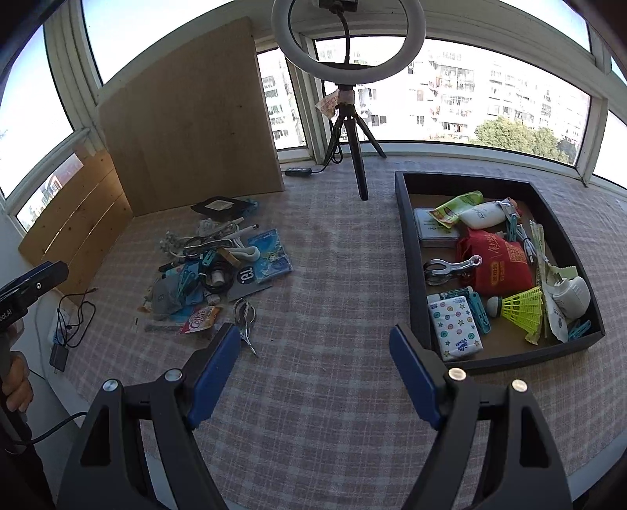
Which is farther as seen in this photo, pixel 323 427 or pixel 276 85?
pixel 276 85

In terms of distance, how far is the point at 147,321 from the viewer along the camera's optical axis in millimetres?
353

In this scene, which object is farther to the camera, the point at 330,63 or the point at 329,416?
the point at 330,63

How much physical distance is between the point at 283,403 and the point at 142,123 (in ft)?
2.268

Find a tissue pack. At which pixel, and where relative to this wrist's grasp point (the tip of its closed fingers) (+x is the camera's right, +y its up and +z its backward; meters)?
(455, 334), offset (0.156, -0.045, -0.099)

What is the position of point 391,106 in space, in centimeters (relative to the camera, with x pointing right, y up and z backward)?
(18.6, 37.3, -47.5)

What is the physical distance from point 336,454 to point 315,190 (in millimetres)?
463

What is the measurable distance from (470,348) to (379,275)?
0.535ft

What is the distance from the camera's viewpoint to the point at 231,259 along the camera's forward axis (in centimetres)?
37.6

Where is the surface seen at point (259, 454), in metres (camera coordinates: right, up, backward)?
(-0.063, -0.221, -0.206)

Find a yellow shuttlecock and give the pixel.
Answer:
(523, 308)

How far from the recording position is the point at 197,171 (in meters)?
0.509

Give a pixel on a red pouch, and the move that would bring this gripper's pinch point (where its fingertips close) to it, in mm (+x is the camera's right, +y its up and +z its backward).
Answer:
[496, 263], offset (242, 34, -127)

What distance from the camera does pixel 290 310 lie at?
32.4 centimetres

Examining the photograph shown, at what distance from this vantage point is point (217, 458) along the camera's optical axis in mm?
203

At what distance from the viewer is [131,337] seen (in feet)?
1.111

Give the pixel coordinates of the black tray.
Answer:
(406,243)

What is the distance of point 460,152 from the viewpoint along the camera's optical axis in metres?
0.488

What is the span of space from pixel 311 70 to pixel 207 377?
1.462 ft

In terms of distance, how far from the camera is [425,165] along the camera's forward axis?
49.1cm

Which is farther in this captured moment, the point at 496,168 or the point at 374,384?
the point at 496,168
